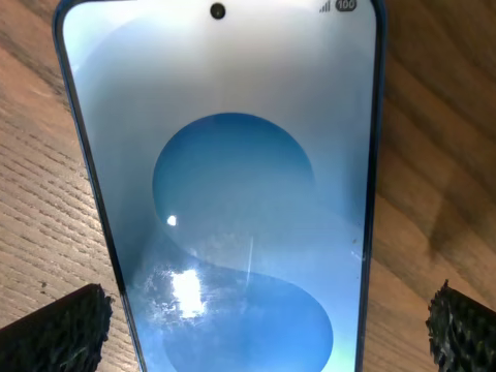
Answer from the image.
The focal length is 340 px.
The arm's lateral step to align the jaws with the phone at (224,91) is 1.0 cm to the left.
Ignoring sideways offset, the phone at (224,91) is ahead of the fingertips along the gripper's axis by 1.0 cm.
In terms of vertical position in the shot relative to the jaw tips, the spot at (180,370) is further down.
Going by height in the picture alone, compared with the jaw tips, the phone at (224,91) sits higher.
